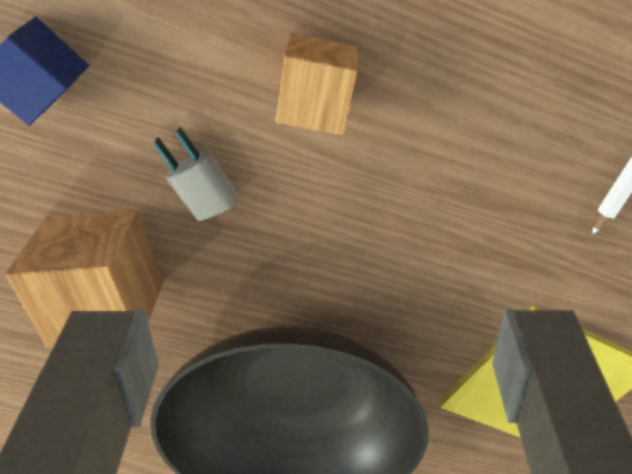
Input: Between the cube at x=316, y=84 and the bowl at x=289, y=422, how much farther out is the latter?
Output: 0.173 m
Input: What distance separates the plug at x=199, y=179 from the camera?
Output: 0.300 m
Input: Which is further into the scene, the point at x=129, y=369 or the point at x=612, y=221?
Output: the point at x=612, y=221
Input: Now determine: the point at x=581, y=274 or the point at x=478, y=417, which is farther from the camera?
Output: the point at x=478, y=417
